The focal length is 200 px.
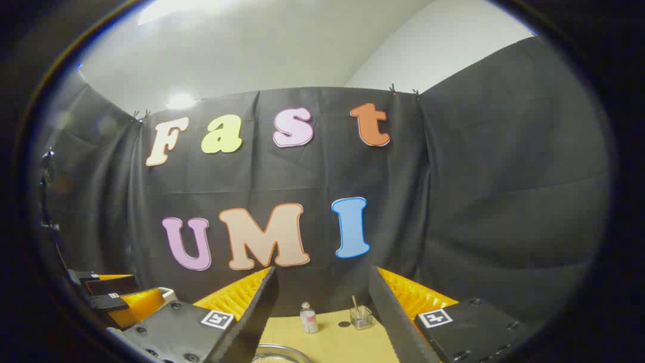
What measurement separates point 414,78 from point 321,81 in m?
1.616

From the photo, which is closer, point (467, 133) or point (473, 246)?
point (473, 246)

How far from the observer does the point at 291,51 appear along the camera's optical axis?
1755 millimetres

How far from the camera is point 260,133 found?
0.909 meters

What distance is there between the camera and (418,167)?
97.7 centimetres

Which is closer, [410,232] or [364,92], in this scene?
[410,232]

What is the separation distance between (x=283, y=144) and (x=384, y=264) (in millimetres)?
832

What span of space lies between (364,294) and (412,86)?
5.460 feet

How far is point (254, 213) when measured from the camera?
80.0 centimetres

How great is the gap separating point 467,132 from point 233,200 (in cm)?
117.6

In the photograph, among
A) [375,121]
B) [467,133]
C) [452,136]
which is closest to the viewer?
[467,133]

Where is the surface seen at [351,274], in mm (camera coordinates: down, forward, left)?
(505, 811, -137)

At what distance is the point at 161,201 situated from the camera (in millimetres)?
726

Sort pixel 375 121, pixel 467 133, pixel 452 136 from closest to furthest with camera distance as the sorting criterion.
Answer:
pixel 467 133 → pixel 452 136 → pixel 375 121

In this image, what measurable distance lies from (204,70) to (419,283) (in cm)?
317.3

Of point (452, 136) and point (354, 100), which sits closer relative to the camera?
point (452, 136)

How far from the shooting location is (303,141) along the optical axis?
0.927 meters

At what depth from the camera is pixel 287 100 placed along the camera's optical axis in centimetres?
99.3

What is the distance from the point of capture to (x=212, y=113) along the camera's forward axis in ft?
2.907

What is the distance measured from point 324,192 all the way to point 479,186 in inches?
28.38

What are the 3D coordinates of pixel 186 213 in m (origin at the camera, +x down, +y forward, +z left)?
(0.166, 0.740, 0.655)

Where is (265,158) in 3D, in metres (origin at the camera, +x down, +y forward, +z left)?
(-0.127, 0.876, 0.272)

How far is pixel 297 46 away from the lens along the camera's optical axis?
1.692 meters
